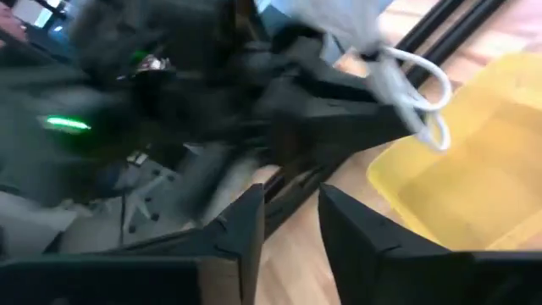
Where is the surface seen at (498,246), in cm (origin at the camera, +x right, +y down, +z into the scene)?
(21.3, 8.7, 25.4)

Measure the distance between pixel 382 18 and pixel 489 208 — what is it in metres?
0.40

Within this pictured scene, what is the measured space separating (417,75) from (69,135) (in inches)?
16.19

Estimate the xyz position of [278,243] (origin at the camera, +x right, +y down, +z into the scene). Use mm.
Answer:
(13, 140, 428)

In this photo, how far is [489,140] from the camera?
0.30 metres

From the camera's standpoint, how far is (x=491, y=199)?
0.28 meters

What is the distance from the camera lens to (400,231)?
6.8 centimetres

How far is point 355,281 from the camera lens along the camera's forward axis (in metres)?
0.07

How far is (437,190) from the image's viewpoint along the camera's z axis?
313 mm

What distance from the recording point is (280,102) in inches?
5.57

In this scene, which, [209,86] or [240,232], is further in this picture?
[209,86]

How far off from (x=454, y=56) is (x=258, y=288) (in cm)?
43.9

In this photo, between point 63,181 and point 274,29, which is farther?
point 274,29

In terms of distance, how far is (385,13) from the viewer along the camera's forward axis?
520 mm

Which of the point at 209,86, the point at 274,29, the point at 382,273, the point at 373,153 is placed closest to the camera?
the point at 382,273

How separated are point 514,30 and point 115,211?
3.33 meters

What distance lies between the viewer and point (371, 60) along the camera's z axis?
138 millimetres
